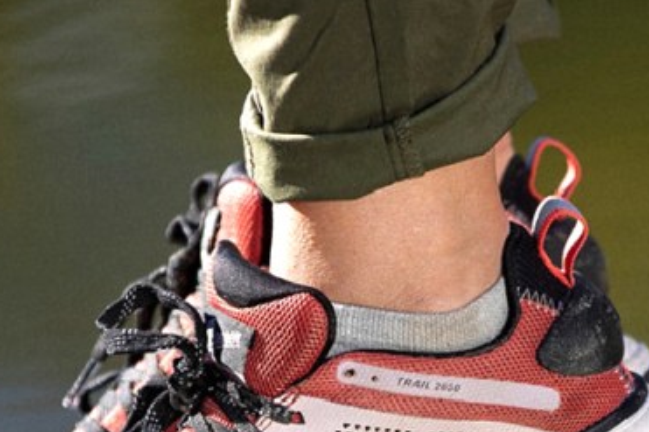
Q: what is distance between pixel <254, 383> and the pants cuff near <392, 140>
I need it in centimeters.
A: 10.3 centimeters.
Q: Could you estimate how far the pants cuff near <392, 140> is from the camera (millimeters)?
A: 879 millimeters.
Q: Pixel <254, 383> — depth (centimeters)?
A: 91.0 centimeters.
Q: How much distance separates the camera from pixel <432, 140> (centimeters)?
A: 88.3 centimeters.
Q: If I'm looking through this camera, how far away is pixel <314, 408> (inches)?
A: 35.7 inches.
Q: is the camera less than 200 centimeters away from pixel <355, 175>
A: Yes.
